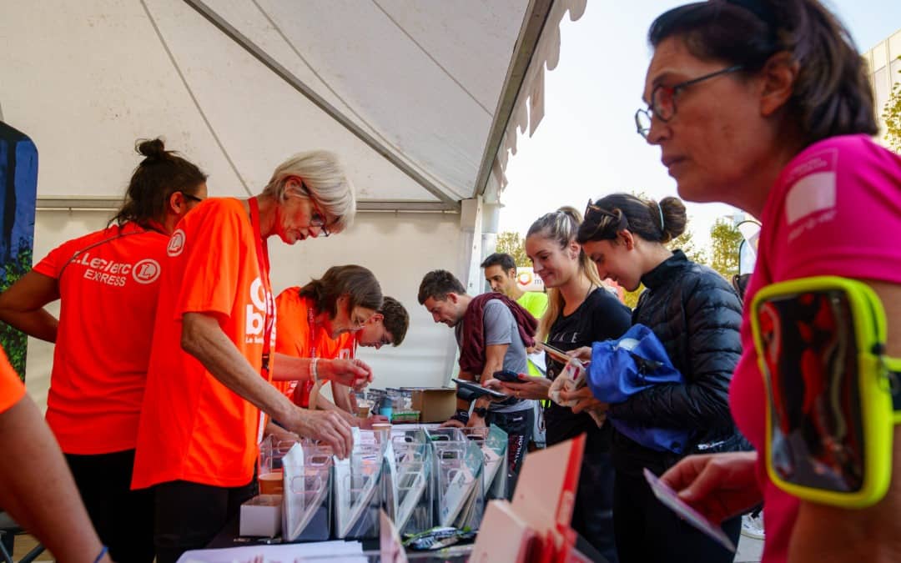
Quick one: depth of the point at x=216, y=364? (in m) Answer: 1.58 meters.
The orange t-shirt at x=178, y=379 — depth? (in m) Answer: 1.64 meters.
distance camera the point at x=83, y=290
(in m) Answer: 1.98 meters.
is the blue bag closer than 2.4 meters to the camera
Yes or no? Answer: Yes.
Given the woman with white hair at x=229, y=353 and the point at x=71, y=405, return the one closer to the camera. Answer: The woman with white hair at x=229, y=353.
